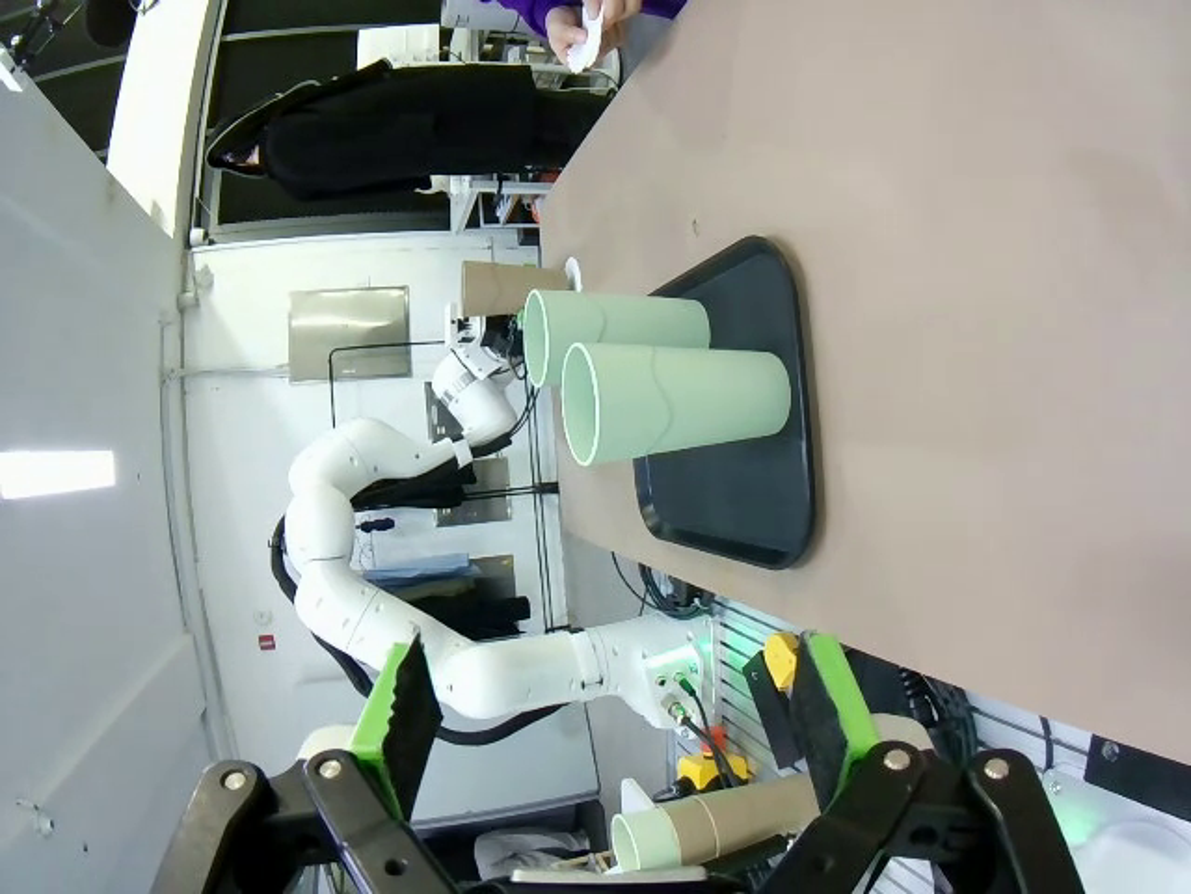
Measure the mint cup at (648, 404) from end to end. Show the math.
Actual size ≈ 17.2 cm
Edges: (562, 404), (789, 404)
Size in the image = 789 − 562 = 227 px
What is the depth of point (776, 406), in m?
0.492
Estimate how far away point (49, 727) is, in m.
1.856
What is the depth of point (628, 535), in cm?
86.4
